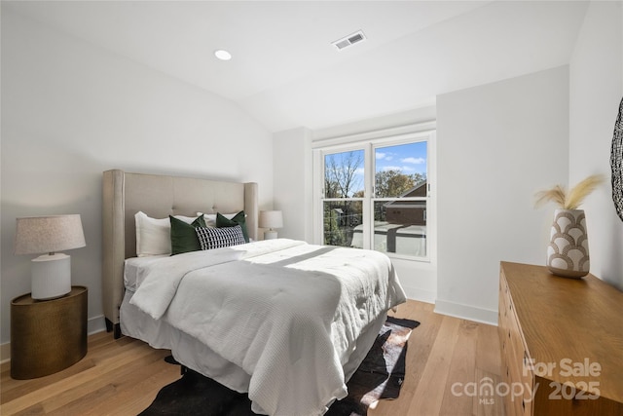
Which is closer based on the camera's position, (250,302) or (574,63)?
(250,302)

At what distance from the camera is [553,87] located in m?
2.29

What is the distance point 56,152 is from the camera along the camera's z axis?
2172mm

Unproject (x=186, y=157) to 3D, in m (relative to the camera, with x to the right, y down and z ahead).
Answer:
(-1.51, -0.61, 3.11)

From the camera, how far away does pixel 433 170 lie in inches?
127

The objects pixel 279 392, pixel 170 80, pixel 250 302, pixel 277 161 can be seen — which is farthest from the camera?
pixel 277 161

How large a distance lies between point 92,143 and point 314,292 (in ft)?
8.18

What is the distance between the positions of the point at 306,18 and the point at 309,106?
1408mm

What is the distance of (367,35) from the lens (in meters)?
2.35

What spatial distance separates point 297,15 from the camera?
2.15 metres

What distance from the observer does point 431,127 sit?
122 inches

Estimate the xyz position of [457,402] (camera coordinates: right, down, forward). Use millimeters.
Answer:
(865, 1158, 1531)

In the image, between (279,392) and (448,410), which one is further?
(448,410)

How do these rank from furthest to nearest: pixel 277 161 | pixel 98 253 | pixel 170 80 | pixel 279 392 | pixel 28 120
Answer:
pixel 277 161 > pixel 170 80 > pixel 98 253 > pixel 28 120 > pixel 279 392

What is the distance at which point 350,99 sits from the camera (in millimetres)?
3289

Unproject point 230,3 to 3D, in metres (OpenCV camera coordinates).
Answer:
(-0.65, -1.64, 2.06)

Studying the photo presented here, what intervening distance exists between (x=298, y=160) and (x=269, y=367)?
10.8 feet

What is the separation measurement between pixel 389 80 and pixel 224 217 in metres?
2.41

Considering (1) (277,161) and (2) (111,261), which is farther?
(1) (277,161)

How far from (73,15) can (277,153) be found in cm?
269

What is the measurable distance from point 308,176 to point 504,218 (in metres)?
2.57

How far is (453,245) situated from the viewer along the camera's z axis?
9.13ft

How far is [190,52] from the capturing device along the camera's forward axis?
2623 mm
